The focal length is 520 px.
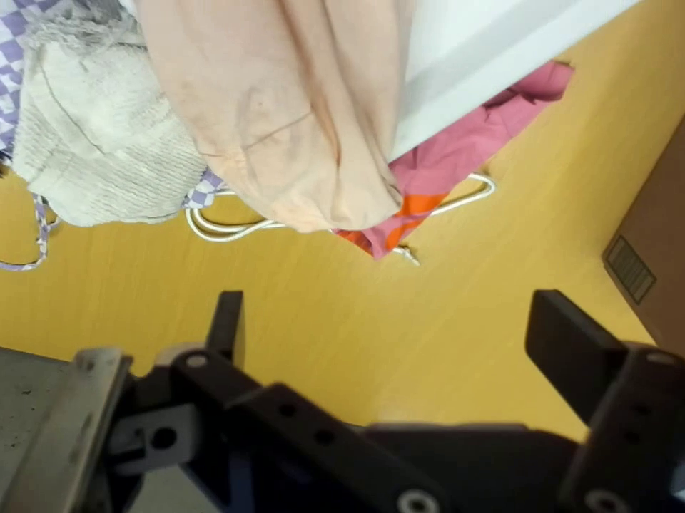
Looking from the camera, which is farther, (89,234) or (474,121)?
(89,234)

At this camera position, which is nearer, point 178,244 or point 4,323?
point 178,244

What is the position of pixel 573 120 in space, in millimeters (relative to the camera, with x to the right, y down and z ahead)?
(225, -134, 537)

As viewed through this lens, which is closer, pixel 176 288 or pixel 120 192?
pixel 120 192

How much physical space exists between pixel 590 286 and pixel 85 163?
0.600m

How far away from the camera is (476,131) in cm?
49.6

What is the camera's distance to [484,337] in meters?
0.739

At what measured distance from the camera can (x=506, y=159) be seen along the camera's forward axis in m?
0.560

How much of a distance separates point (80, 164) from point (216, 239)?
0.198m

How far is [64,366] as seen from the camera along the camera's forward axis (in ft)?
2.394

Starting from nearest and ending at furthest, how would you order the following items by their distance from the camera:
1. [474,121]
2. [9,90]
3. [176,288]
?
[9,90], [474,121], [176,288]

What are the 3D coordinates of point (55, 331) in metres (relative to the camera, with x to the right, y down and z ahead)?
(-0.393, 0.103, 0.685)

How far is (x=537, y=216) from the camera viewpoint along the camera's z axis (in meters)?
0.611

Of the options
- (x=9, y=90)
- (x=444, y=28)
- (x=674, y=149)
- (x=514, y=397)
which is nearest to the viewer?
(x=444, y=28)

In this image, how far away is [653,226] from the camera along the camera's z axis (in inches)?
22.49

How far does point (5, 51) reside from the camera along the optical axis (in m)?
0.359

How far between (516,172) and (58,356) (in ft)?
2.144

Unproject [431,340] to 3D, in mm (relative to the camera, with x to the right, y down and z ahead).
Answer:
(121, 117, 737)

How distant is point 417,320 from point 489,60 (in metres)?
0.439

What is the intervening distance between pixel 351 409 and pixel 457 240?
0.356 m

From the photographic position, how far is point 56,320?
0.673 m

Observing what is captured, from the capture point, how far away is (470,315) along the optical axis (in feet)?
2.322

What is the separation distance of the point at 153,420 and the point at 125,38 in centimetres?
32.3
